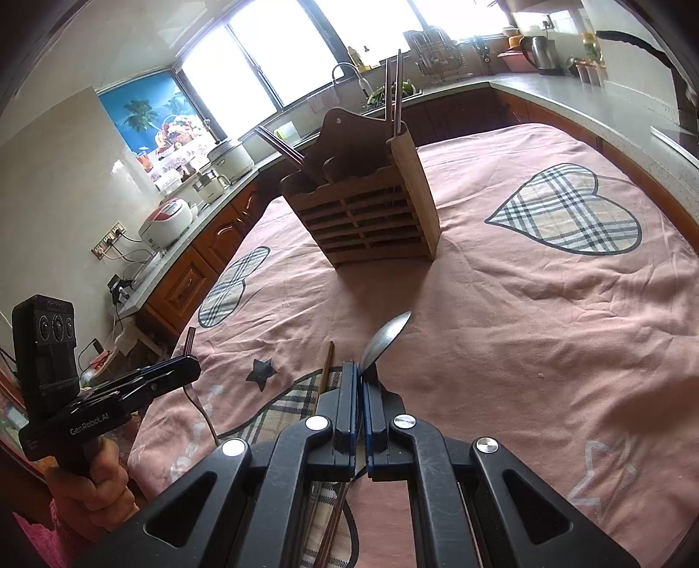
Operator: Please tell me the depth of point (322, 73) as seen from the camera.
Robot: I'd estimate 59.5 in.
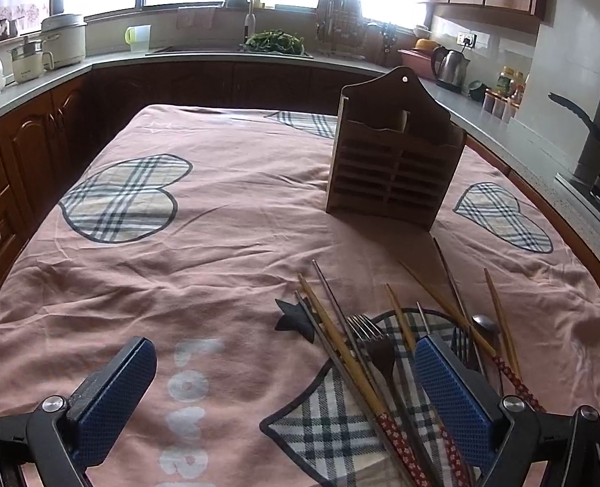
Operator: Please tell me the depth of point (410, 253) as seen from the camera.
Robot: I'd estimate 13.4 in.
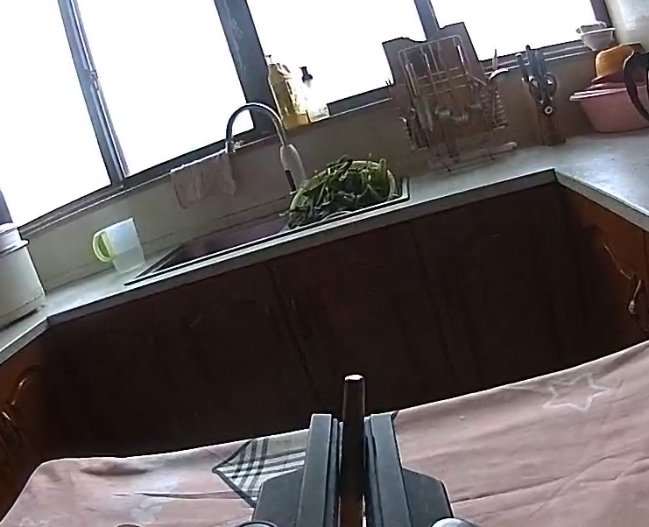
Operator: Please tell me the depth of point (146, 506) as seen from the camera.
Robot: I'd estimate 18.5 in.
